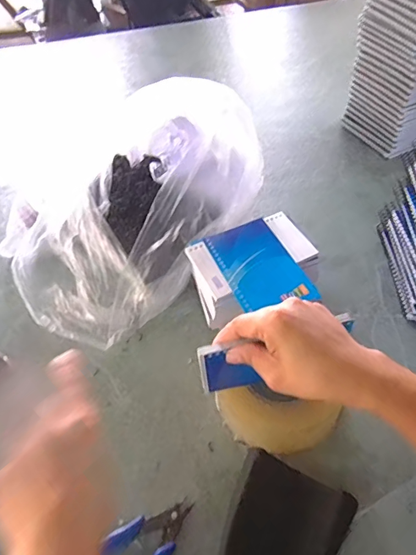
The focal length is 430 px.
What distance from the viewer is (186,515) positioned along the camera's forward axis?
1.334ft

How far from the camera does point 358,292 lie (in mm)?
534

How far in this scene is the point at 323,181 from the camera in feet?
2.227

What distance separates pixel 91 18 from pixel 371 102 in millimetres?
2046

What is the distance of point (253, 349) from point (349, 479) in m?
0.178

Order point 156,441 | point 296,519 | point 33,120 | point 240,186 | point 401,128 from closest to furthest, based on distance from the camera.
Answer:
point 296,519 → point 156,441 → point 240,186 → point 401,128 → point 33,120

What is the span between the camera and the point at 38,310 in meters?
0.530

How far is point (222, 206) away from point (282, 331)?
0.282 metres

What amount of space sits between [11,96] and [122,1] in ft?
5.999

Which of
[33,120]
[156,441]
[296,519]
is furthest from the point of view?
[33,120]

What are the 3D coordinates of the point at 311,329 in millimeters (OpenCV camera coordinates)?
(75, 37, 312)

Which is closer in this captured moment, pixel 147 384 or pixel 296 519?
pixel 296 519

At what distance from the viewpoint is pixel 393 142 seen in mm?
682

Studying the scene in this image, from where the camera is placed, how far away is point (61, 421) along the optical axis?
1.070 feet

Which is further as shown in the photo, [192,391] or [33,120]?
[33,120]

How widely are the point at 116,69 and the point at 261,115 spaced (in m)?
0.405

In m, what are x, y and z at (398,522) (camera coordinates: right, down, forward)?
(0.167, 0.212, 0.386)

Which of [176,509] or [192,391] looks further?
[192,391]

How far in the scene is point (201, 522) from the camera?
405mm

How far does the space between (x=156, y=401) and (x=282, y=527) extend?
0.172m

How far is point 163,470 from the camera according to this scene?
1.422 feet

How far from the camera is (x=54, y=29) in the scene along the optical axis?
207.0 cm

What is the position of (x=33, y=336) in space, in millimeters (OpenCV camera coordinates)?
(-192, 63, 523)
